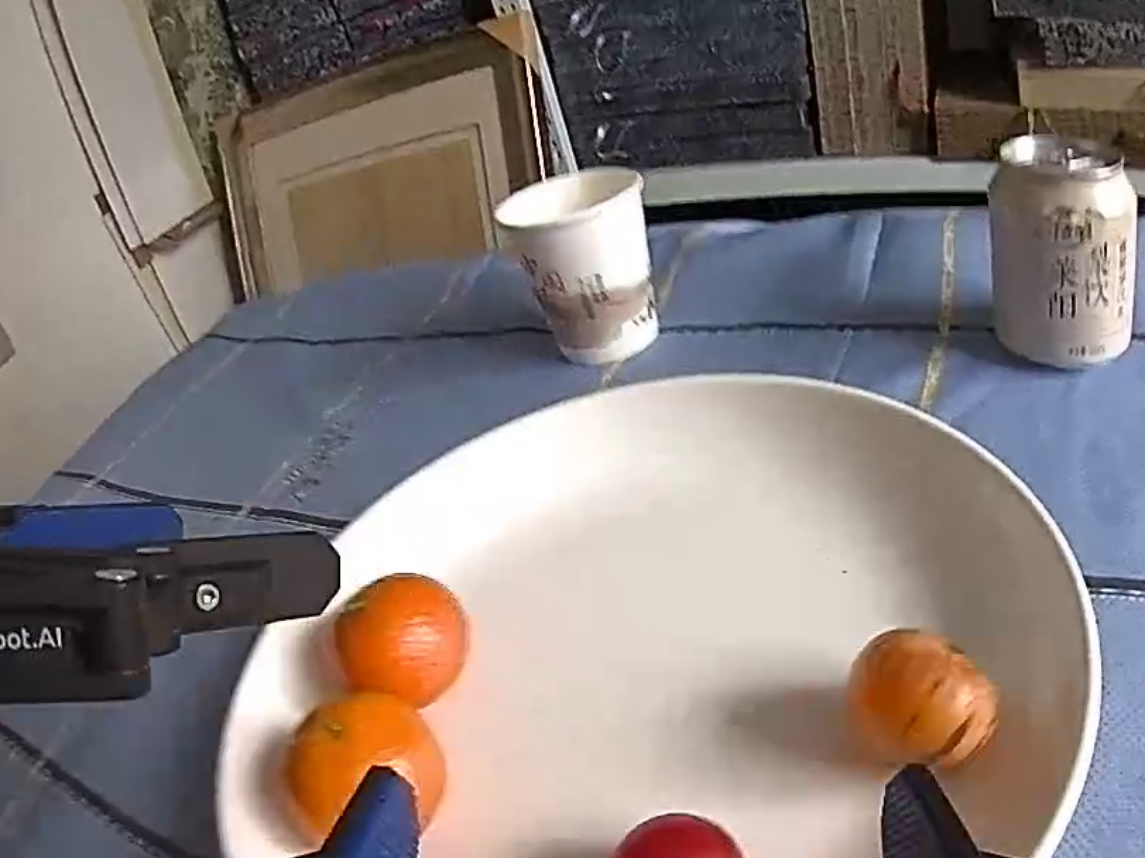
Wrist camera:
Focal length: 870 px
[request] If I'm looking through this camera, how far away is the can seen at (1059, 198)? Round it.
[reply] 29 centimetres
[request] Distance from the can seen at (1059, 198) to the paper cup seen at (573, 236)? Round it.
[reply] 21 centimetres
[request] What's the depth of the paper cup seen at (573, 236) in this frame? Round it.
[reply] 38 centimetres
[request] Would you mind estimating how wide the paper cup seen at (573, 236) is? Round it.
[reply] 6 centimetres
